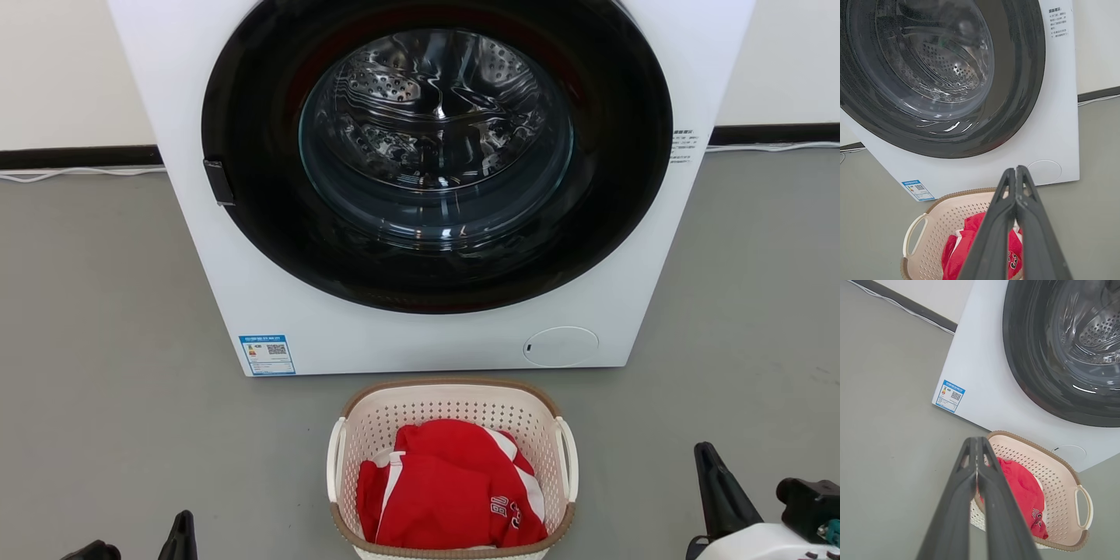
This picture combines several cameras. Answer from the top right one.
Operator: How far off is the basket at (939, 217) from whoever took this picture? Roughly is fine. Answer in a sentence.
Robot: The basket at (939, 217) is at a depth of 23 inches.
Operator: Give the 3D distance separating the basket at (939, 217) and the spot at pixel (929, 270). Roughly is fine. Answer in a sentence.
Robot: In the real scene, the basket at (939, 217) and the spot at pixel (929, 270) are separated by 5 inches, point to point.
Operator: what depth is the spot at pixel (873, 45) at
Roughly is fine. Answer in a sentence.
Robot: The range from the camera to the spot at pixel (873, 45) is 19 inches.
